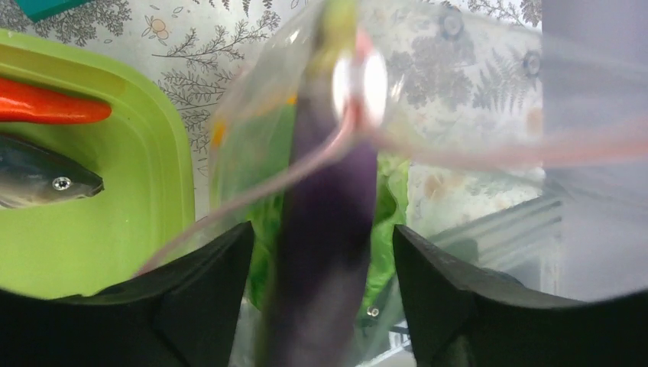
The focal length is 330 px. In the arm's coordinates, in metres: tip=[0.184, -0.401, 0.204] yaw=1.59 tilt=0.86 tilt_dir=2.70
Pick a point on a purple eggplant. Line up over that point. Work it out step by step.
Purple eggplant: pixel (337, 183)
Spot straight below the gripper: (320, 228)
Error right in the image: about 0.000 m
Error up in the image: about 0.022 m
Image right, in the arm's axes = (cos(yaw), sin(yaw)) = (cos(1.59), sin(1.59)) = (-0.019, 1.000)
Image up, in the arm's axes = (-sin(yaw), cos(yaw)) = (-1.000, -0.019)
Move = error right * image right + error up * image up = 0.000 * (-0.019, 1.000) + 0.022 * (-1.000, -0.019) = (-0.022, 0.000) m
New position = tip + move = (0.184, -0.401) + (-0.022, 0.000) = (0.162, -0.401) m
Distance to move = sqrt((-0.022)^2 + 0.000^2) = 0.022 m
Lined up to begin with (within 0.02 m)? 0.022 >= 0.02, so no
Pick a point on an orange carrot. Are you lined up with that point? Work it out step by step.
Orange carrot: pixel (46, 108)
Spot straight below the gripper: (320, 228)
Error right in the image: about -0.134 m
Error up in the image: about 0.064 m
Image right, in the arm's axes = (cos(yaw), sin(yaw)) = (cos(1.59), sin(1.59)) = (-0.019, 1.000)
Image up, in the arm's axes = (-sin(yaw), cos(yaw)) = (-1.000, -0.019)
Move = error right * image right + error up * image up = -0.134 * (-0.019, 1.000) + 0.064 * (-1.000, -0.019) = (-0.061, -0.135) m
New position = tip + move = (0.184, -0.401) + (-0.061, -0.135) = (0.123, -0.536) m
Distance to move = sqrt((-0.061)^2 + (-0.135)^2) = 0.148 m
Lined up (within 0.02 m)? 0.148 >= 0.02, so no
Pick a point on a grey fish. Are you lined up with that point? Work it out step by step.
Grey fish: pixel (38, 178)
Spot straight below the gripper: (320, 228)
Error right in the image: about -0.139 m
Error up in the image: about 0.016 m
Image right, in the arm's axes = (cos(yaw), sin(yaw)) = (cos(1.59), sin(1.59)) = (-0.019, 1.000)
Image up, in the arm's axes = (-sin(yaw), cos(yaw)) = (-1.000, -0.019)
Move = error right * image right + error up * image up = -0.139 * (-0.019, 1.000) + 0.016 * (-1.000, -0.019) = (-0.013, -0.139) m
New position = tip + move = (0.184, -0.401) + (-0.013, -0.139) = (0.171, -0.540) m
Distance to move = sqrt((-0.013)^2 + (-0.139)^2) = 0.140 m
Lined up (within 0.02 m)? 0.140 >= 0.02, so no
